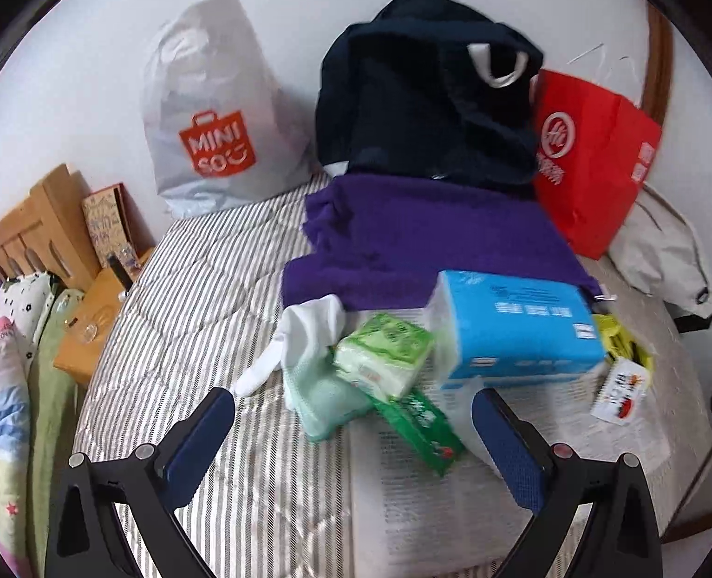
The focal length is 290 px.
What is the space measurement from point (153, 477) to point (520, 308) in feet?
0.80

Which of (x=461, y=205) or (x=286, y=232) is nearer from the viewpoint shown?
(x=286, y=232)

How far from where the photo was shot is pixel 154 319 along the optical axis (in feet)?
0.83

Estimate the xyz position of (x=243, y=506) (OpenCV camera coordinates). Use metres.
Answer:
(-0.079, 0.149, 0.144)

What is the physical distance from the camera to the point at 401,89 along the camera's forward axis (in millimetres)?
368

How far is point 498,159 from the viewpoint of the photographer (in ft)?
1.28

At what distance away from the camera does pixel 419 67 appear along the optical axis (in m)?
0.33

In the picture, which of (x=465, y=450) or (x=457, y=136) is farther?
(x=457, y=136)

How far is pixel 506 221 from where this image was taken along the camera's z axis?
38.7cm

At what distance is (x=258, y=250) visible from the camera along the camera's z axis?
0.33m

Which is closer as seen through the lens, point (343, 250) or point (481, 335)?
point (481, 335)

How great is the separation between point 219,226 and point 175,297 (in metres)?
0.13

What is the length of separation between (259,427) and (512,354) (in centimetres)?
19.5

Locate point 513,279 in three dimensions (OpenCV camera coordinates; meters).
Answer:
(0.138, -0.010, 0.224)

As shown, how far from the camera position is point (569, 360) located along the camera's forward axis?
17.8 centimetres

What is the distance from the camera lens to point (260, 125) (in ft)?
1.00

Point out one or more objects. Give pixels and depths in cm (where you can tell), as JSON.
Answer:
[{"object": "purple towel", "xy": [428, 237], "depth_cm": 34.6}, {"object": "blue tissue box", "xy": [517, 330], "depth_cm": 18.7}, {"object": "green sachet", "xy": [419, 427], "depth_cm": 17.6}, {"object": "green tissue pack", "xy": [384, 353], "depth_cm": 18.4}, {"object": "wooden headboard", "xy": [29, 232]}, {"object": "dark navy bag", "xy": [428, 88], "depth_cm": 36.4}]

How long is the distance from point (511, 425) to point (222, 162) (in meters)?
0.39
